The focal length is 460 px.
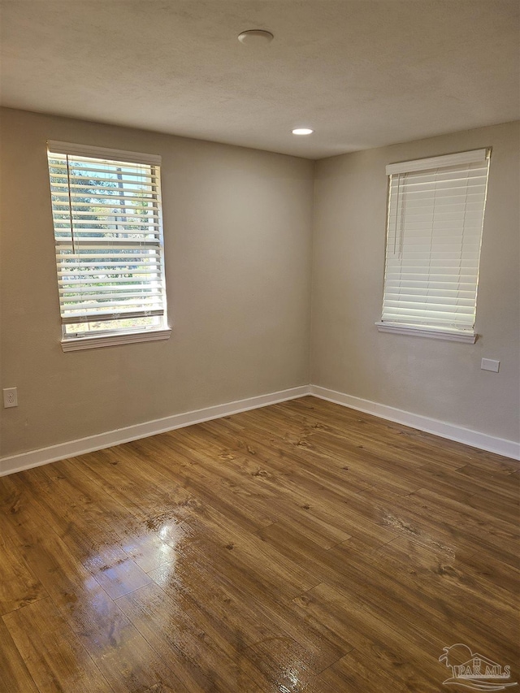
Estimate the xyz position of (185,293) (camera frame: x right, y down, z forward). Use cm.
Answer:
(-64, -46, 399)

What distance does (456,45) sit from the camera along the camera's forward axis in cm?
201

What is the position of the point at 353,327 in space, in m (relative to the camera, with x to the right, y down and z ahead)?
(0.93, -0.19, 4.59)

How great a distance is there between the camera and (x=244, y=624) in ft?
6.32

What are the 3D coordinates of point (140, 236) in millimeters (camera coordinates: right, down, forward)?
(-960, -885, 3688)

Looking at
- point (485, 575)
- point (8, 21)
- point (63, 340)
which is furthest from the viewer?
point (63, 340)

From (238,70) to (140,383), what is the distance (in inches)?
96.1

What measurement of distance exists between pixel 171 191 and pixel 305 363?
7.60 ft

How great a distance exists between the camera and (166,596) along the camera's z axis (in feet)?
6.83

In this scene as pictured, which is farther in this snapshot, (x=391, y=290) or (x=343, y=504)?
(x=391, y=290)

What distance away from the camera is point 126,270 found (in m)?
3.62

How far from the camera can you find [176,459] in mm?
3494

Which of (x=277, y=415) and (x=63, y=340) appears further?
(x=277, y=415)

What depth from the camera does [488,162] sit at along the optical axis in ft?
11.2

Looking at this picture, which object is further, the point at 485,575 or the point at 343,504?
the point at 343,504

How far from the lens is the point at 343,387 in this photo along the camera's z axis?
4793 millimetres

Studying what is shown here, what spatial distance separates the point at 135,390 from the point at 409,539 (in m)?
2.36

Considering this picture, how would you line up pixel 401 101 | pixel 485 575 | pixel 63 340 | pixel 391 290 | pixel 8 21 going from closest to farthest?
pixel 8 21 → pixel 485 575 → pixel 401 101 → pixel 63 340 → pixel 391 290

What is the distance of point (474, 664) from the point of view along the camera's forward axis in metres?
1.75

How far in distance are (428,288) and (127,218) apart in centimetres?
253

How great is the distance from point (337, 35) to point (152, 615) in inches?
101

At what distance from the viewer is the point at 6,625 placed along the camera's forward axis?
192 centimetres

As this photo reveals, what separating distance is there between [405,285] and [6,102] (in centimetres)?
325
